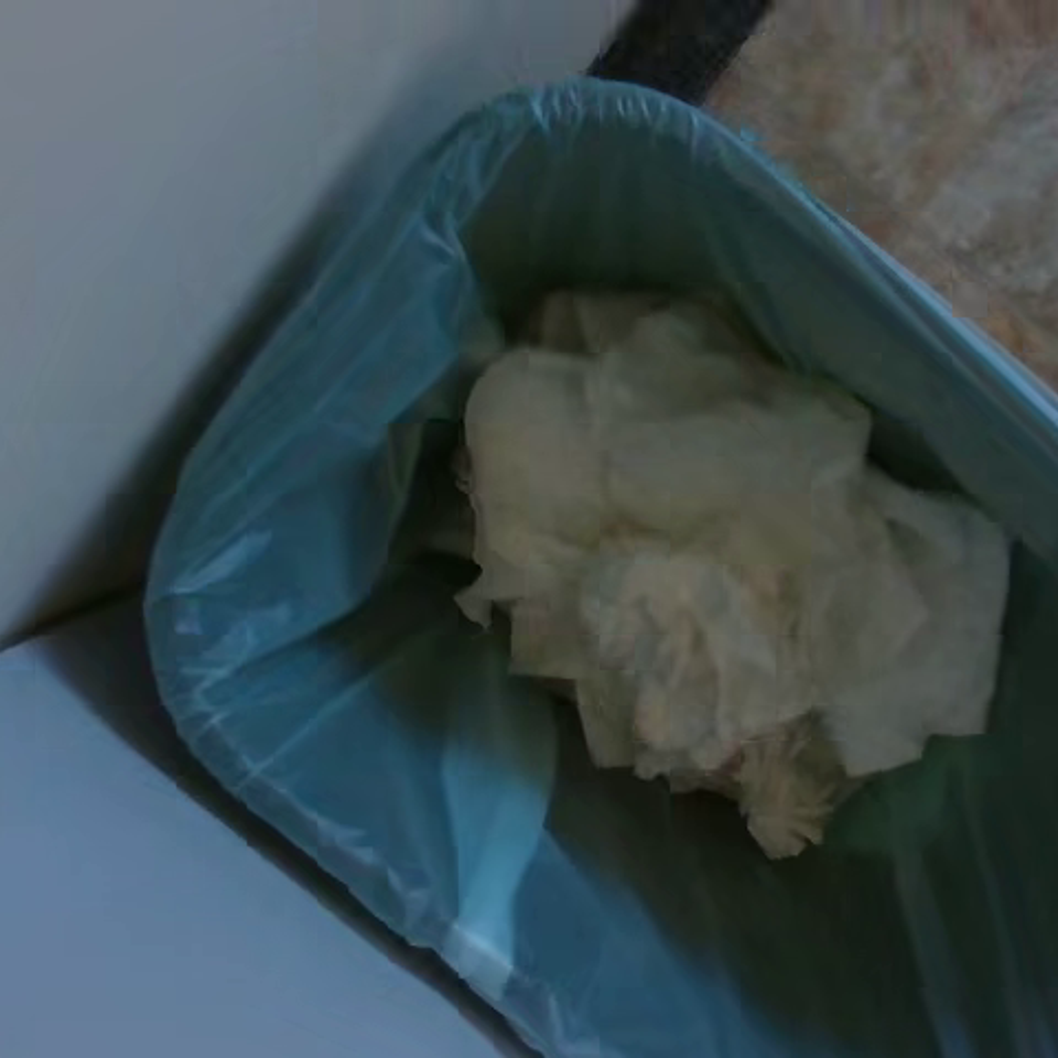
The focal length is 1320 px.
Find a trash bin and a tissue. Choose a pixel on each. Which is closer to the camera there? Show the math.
Trash bin: pixel (314, 660), depth ≈ 50.1 cm
Tissue: pixel (688, 660), depth ≈ 60.1 cm
Compare the depths: 50.1 < 60.1
Closer: trash bin
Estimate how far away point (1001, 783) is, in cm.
58.4
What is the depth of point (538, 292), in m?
0.578
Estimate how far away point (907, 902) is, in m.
0.599
